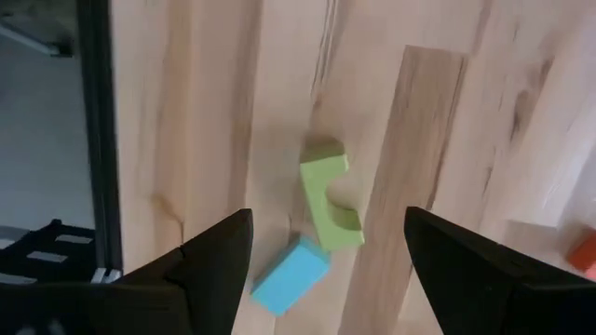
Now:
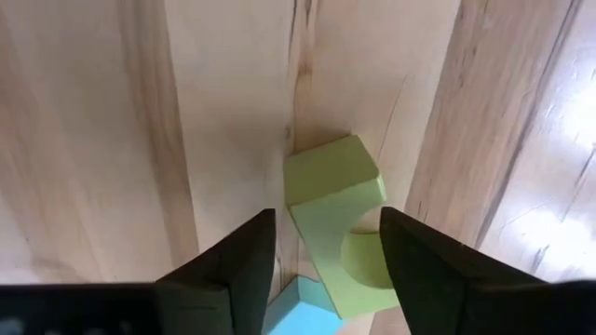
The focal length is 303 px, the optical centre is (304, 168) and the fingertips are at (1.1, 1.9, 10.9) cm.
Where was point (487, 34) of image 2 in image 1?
[413, 96]
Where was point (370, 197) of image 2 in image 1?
[340, 165]
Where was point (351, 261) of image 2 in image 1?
[331, 211]
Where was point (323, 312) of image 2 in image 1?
[313, 257]
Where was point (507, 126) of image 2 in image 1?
[431, 147]
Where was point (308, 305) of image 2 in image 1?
[304, 248]
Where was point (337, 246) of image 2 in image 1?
[322, 193]
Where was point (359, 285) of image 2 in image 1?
[336, 226]
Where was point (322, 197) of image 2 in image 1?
[317, 160]
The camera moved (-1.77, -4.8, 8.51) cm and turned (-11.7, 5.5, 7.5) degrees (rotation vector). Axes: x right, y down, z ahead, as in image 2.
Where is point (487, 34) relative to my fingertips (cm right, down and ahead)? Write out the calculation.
Same point in image 1: (413, 96)
Lens distortion: small
With the camera's turn undone = (413, 96) rotated by (11.7, -5.5, -7.5) degrees = (373, 17)
Shift in x = 373 − 487 = -114 px
Pixels from centre = 373 − 304 = 69 px
Depth = (focal length × move right − pixels from centre × move ahead) ÷ shift = (303 × (-1.77) − 69 × 8.51) ÷ (-114) = (-536.31 − 587.19) ÷ (-114) = -1123.5 ÷ (-114) = 9.9 cm
Right of the camera = (x − centre x) × depth ÷ focal length = (487 − 304) × 9.9 ÷ 303 = 6.0 cm
Down from the camera = (y − centre y) × depth ÷ focal length = (34 − 168) × 9.9 ÷ 303 = -4.4 cm
Offset = (right, down, depth) − fingertips = (6.0, -4.4, 9.9) − (1.1, 1.9, 10.9) = (4.9, -6.3, -1.0) cm
Between the fingers? no
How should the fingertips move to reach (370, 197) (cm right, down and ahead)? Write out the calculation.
Same point in image 1: (340, 165)
Lens distortion: small
With the camera's turn undone = (340, 165) rotated by (11.7, -5.5, -7.5) degrees = (306, 100)
Shift in y = 100 − 197 = -97 px
Pixels from centre = 100 − 168 = -68 px
Depth = (focal length × move down − pixels from centre × move ahead) ÷ shift = (303 × (-4.8) − (-68) × 8.51) ÷ (-97) = (-1454.4 − (-578.68)) ÷ (-97) = -875.72 ÷ (-97) = 9.0 cm
Right of the camera = (x − centre x) × depth ÷ focal length = (370 − 304) × 9.0 ÷ 303 = 2.0 cm
Down from the camera = (y − centre y) × depth ÷ focal length = (197 − 168) × 9.0 ÷ 303 = 0.9 cm
Offset = (right, down, depth) − fingertips = (2.0, 0.9, 9.0) − (1.1, 1.9, 10.9) = (0.9, -1.0, -1.9) cm
Between the fingers? maybe
